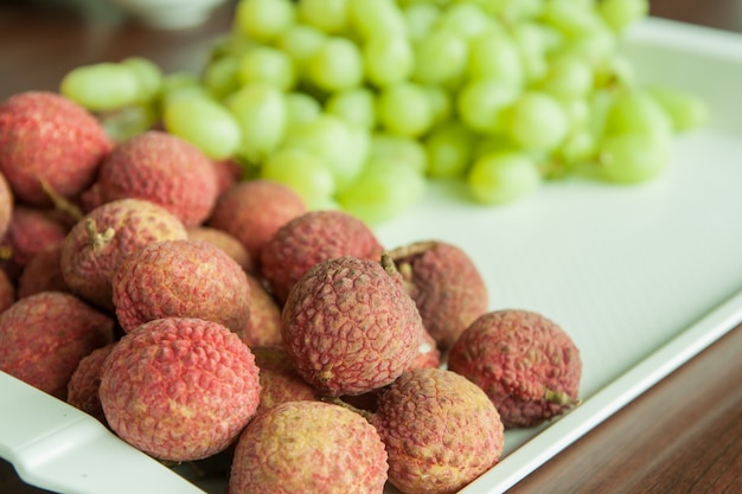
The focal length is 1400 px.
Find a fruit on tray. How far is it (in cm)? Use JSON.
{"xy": [520, 365], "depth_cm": 31.8}
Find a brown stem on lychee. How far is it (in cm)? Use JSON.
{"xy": [349, 406], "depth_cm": 29.6}
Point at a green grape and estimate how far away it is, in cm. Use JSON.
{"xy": [383, 191], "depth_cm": 45.4}
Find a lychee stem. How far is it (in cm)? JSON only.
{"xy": [61, 201], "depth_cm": 35.7}
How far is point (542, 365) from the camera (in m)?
0.32
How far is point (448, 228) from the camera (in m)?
0.46
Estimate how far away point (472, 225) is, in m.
0.47
